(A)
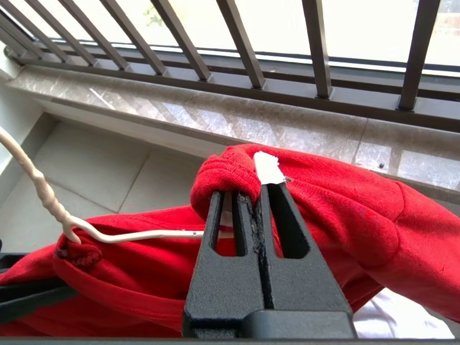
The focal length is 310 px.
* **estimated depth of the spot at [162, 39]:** 65.1 cm
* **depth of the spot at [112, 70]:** 77.7 cm
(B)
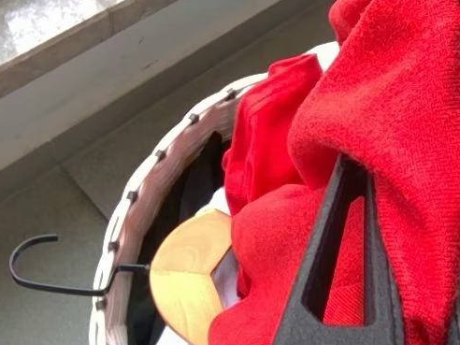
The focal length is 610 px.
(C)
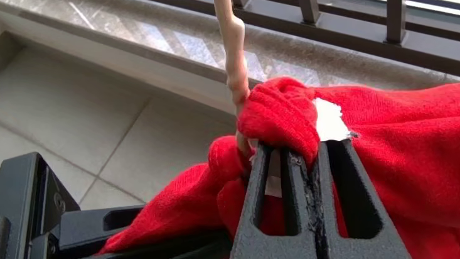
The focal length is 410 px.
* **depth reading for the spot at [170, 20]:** 78.0 cm
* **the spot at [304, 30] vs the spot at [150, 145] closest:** the spot at [304, 30]
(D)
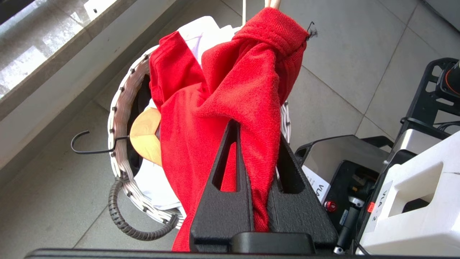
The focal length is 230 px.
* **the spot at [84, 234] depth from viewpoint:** 65.9 cm
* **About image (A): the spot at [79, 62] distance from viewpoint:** 87.0 cm
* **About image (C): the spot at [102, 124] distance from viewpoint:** 111.8 cm
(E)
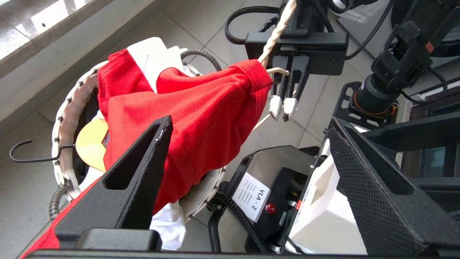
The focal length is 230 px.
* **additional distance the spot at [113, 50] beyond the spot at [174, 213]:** 38.8 cm
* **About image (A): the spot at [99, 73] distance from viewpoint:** 84.0 cm
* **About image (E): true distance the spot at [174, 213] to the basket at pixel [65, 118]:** 27.9 cm
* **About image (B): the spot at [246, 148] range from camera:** 47.0 cm
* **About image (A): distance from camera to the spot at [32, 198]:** 123.4 cm
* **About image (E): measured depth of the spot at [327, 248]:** 36.8 cm
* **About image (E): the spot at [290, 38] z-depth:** 26.2 cm
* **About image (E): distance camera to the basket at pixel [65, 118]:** 44.7 cm
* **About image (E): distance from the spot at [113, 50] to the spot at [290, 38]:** 79.4 cm
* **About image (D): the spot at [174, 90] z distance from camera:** 40.8 cm
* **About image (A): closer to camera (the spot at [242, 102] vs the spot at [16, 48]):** the spot at [242, 102]
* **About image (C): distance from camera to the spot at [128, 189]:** 98.9 cm
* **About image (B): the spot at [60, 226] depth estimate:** 81.8 cm
